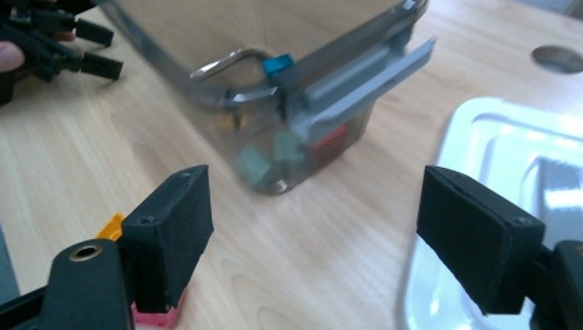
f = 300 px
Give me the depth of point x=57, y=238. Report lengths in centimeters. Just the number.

24

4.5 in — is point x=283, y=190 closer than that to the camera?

no

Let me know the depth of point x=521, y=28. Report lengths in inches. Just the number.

14

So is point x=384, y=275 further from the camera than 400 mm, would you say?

no

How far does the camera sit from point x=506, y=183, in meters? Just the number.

0.23

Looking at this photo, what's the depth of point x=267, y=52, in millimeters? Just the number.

358

